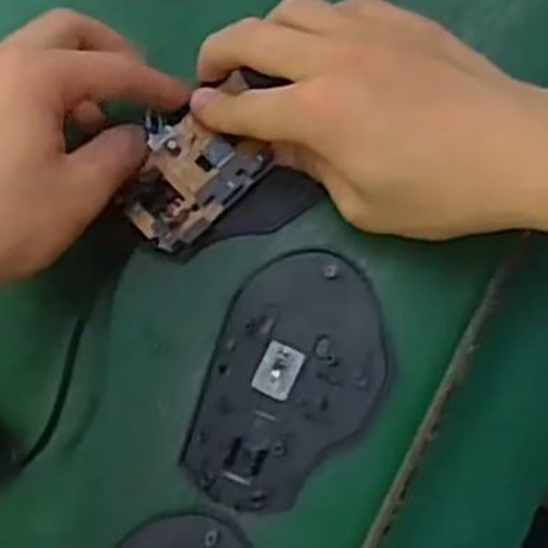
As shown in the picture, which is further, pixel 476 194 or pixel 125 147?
pixel 125 147

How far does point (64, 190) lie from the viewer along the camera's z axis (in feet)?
1.119

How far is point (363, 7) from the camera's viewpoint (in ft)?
1.221

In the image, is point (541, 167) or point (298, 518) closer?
point (541, 167)

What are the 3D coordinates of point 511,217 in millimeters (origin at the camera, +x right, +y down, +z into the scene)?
(87, -21, 326)

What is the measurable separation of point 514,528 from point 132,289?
192mm

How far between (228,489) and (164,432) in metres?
0.045

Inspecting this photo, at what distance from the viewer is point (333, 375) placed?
1.295 ft

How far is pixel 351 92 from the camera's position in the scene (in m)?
0.338

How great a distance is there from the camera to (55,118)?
1.127 feet

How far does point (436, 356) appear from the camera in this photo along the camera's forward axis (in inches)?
15.30

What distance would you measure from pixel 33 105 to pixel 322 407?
16.8 cm

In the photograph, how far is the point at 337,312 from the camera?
1.309 ft

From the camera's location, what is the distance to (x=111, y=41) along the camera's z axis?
15.67 inches

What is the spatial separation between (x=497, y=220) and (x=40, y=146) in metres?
0.168

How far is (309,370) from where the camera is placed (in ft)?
1.298

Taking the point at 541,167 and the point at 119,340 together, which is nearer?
the point at 541,167

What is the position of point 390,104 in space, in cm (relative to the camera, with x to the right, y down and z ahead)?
(4.3, -6.4, 33.6)

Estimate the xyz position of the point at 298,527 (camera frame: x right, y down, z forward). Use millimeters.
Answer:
(11, 104, 386)

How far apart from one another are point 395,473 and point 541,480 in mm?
61

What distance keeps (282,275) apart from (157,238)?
56mm
